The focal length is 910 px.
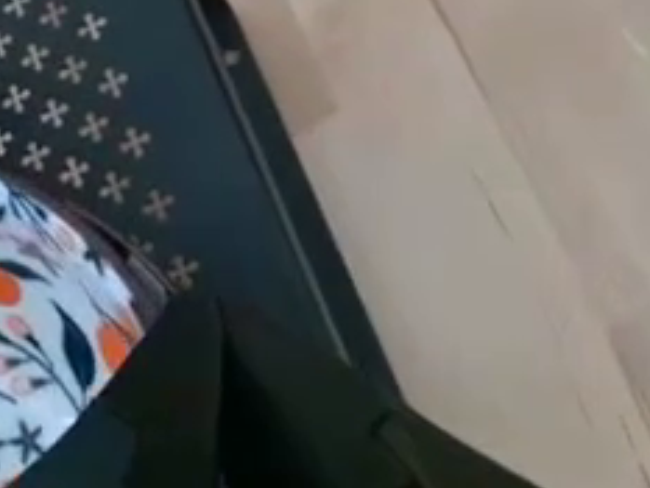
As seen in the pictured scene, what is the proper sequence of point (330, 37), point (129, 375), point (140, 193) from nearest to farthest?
1. point (129, 375)
2. point (140, 193)
3. point (330, 37)

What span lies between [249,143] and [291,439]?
130 mm

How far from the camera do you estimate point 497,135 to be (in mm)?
325

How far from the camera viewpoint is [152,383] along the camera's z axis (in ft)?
0.26

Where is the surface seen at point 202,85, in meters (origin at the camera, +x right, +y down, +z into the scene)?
(-0.027, -0.035, 0.196)

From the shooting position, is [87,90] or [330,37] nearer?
[87,90]

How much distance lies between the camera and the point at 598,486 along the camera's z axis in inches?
11.91

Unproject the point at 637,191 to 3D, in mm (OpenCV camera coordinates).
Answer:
(98, -18, 316)

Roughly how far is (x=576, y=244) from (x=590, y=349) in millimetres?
34

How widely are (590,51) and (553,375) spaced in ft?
0.36

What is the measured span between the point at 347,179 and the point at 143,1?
14.1cm

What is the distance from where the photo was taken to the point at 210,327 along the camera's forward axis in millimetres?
92

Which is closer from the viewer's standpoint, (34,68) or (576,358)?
(34,68)

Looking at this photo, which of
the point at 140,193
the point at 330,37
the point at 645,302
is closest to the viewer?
the point at 140,193

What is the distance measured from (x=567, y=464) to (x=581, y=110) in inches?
4.52

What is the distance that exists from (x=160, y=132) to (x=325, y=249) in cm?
13.7

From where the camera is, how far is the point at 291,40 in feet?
1.12

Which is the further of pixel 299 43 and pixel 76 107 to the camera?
pixel 299 43

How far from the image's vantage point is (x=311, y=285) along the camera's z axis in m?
0.19

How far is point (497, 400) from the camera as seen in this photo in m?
0.31

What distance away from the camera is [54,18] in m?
0.20

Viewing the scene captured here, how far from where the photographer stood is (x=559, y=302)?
0.31m

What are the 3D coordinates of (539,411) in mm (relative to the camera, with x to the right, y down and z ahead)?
(65, 52, 309)
